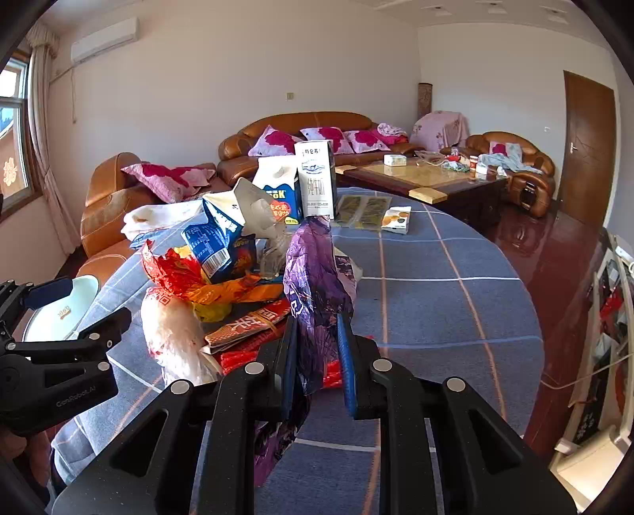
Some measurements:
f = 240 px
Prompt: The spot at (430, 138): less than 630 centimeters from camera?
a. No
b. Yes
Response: b.

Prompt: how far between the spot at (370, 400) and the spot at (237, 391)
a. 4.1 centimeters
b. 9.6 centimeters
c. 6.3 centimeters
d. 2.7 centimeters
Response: a.

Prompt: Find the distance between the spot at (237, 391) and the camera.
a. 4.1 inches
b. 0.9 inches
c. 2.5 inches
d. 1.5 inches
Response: c.

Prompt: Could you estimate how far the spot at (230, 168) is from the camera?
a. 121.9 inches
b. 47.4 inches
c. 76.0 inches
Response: c.

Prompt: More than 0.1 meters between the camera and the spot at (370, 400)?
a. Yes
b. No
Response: b.

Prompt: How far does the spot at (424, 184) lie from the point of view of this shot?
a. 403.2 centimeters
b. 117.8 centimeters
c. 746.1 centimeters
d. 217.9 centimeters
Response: b.

